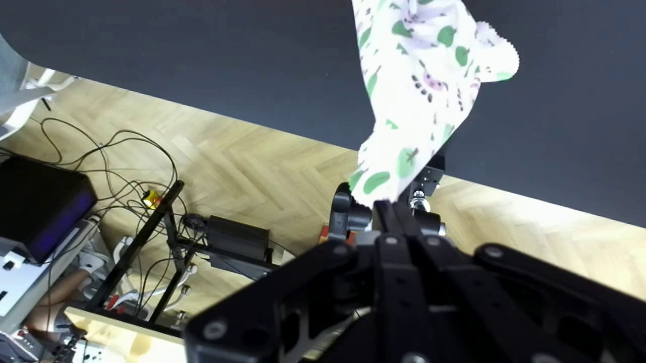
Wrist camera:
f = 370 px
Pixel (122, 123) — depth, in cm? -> Approximately 185.2 centimeters.
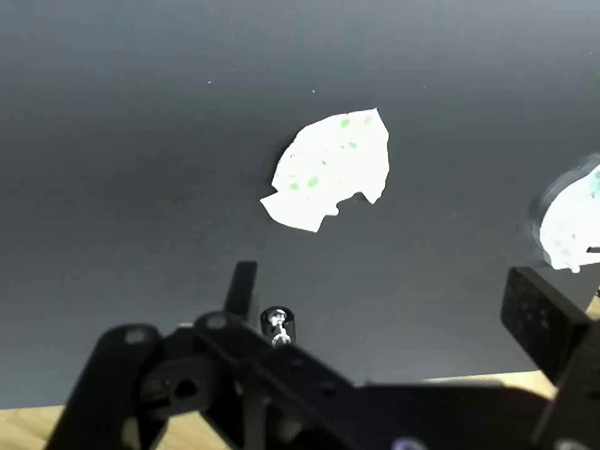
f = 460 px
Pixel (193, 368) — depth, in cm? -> Approximately 11.2 centimeters.
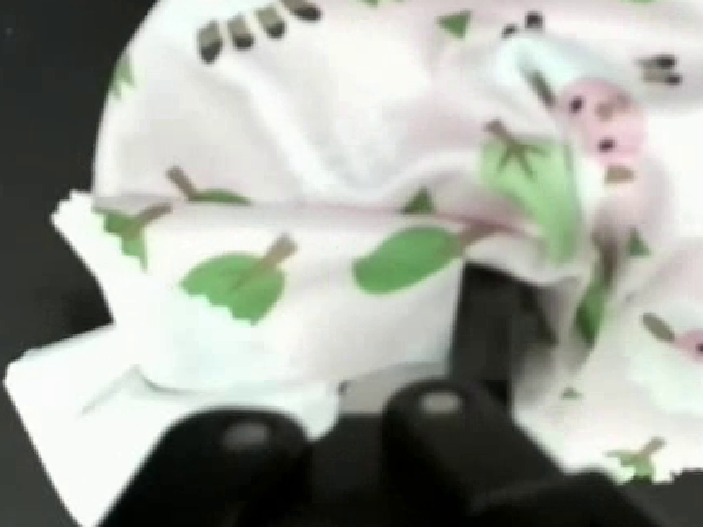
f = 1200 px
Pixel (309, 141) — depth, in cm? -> Approximately 17.2 centimeters.
